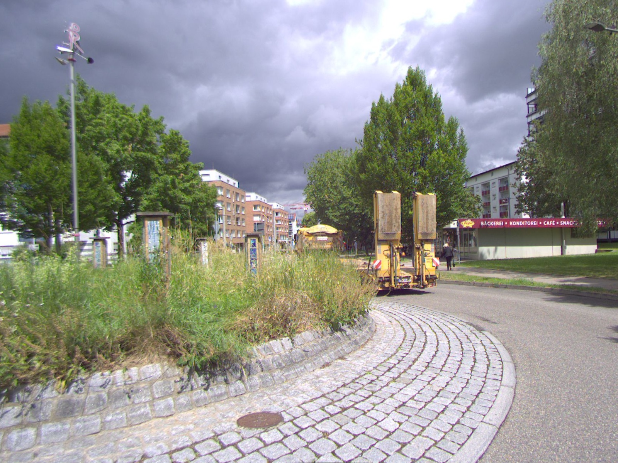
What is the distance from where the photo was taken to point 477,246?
31.2 m

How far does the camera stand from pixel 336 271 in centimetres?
648

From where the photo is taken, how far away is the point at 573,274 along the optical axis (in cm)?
1459

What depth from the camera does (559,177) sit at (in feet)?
54.9

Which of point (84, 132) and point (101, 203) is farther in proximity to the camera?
point (84, 132)

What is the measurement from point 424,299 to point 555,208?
35951mm

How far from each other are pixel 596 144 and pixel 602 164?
1004 millimetres

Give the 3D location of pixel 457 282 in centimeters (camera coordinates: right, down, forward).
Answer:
(614, 203, 1523)

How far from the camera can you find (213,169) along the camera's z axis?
81.1m

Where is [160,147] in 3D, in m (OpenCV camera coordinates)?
(-12.17, -6.71, 32.39)

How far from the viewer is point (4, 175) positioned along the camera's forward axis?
18.7m

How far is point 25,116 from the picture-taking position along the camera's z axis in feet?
65.6

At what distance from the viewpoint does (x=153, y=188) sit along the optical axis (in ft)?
92.5

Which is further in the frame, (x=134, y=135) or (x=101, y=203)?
(x=134, y=135)

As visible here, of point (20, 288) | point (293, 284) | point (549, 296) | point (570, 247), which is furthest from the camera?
point (570, 247)

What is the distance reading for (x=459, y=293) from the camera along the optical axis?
11785 mm

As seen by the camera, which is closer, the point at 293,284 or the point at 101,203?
the point at 293,284

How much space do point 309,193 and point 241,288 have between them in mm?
69993

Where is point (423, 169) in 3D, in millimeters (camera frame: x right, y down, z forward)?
(5515, -2860, 17893)

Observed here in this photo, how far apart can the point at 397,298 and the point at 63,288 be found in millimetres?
8684

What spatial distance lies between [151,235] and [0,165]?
18.6 metres

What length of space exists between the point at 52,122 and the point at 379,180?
1709 centimetres

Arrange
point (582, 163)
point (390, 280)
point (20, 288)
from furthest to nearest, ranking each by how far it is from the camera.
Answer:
point (582, 163)
point (390, 280)
point (20, 288)
